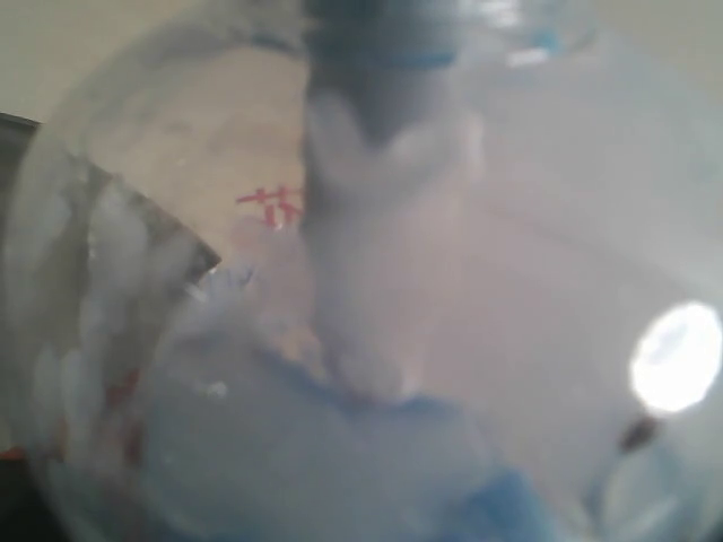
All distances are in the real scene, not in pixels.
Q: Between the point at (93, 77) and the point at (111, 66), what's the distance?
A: The point at (111, 66) lies at a distance from the point at (93, 77) of about 1.5 centimetres.
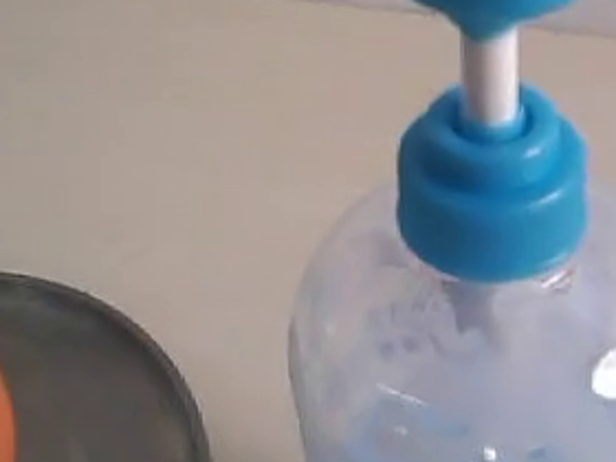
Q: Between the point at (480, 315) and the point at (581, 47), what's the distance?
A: The point at (581, 47) lies at a distance from the point at (480, 315) of about 40.7 centimetres.
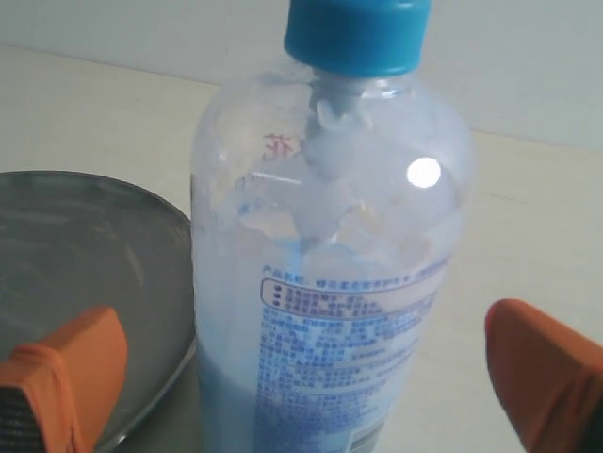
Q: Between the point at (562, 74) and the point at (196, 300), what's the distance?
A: The point at (196, 300) lies at a distance from the point at (562, 74) of about 48.0 centimetres.
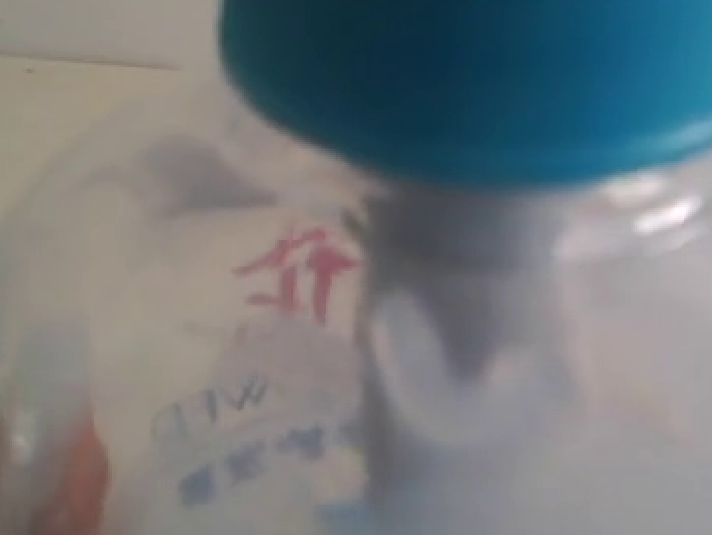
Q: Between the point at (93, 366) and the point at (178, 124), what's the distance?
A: The point at (178, 124) lies at a distance from the point at (93, 366) of about 15.7 centimetres.
